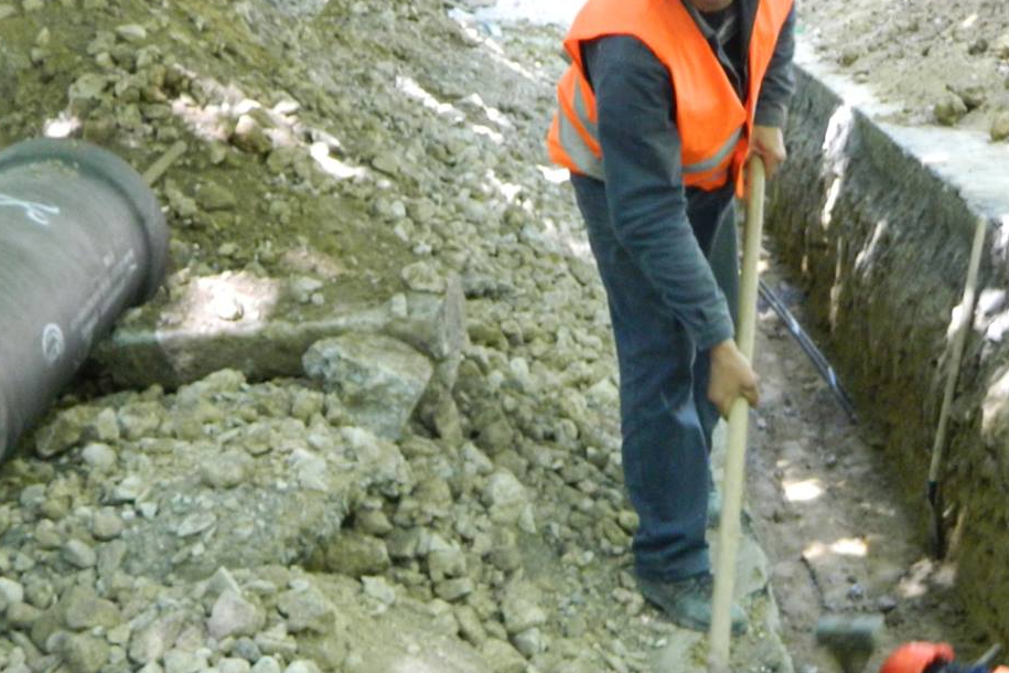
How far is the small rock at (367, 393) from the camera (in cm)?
374.6
